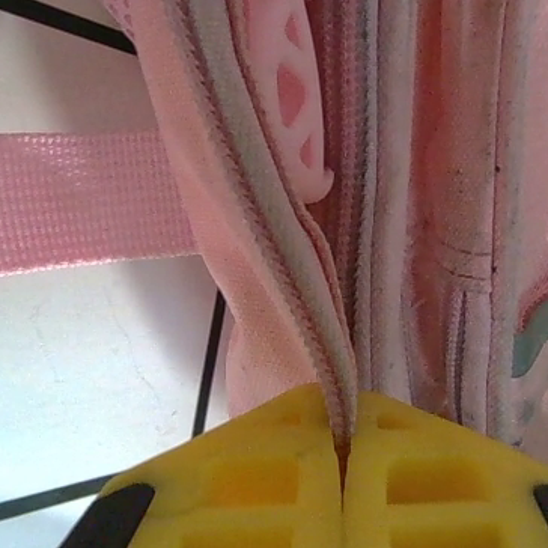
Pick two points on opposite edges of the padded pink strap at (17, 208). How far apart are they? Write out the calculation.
Actual size ≈ 2.5 cm
Edge pixels: (15, 134), (19, 271)
Apparent size = sqrt((19 - 15)^2 + (271 - 134)^2) = 137 px
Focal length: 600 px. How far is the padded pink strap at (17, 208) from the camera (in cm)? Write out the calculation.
Depth = focal length * actual size / apparent size = 600 * 2.5 / 137 = 10.9 cm
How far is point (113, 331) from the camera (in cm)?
13.5
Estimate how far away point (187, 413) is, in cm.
15.4
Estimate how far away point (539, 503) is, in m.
0.06
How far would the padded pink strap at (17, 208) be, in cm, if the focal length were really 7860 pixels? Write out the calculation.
Depth = focal length * actual size / apparent size = 7860 * 2.5 / 137 = 143.4 cm
